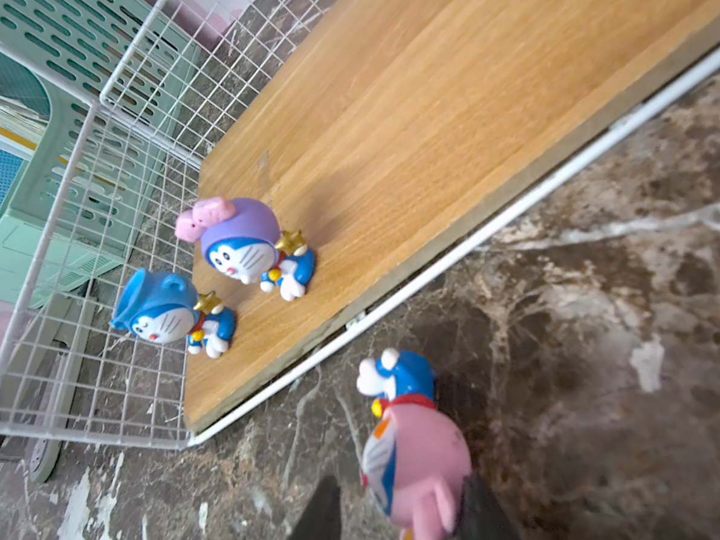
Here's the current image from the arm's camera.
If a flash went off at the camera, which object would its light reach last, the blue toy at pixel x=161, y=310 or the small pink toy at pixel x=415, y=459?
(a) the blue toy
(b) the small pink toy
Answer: a
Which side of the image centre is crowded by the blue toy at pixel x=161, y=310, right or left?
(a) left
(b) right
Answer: a
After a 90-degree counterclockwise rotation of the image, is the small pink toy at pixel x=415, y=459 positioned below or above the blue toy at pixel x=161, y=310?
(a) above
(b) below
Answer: a
